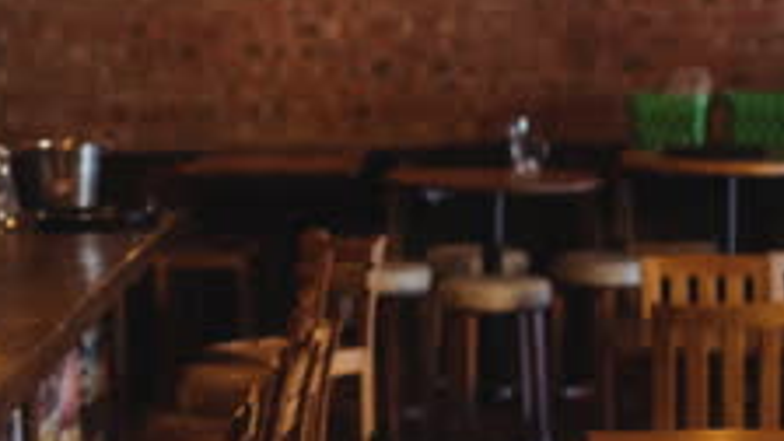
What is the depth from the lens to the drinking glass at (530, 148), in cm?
703.9
